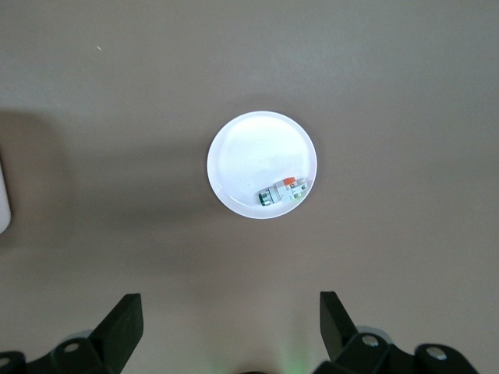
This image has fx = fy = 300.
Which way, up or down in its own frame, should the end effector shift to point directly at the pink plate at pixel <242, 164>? up
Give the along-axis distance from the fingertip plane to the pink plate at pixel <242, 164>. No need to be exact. roughly 37 centimetres
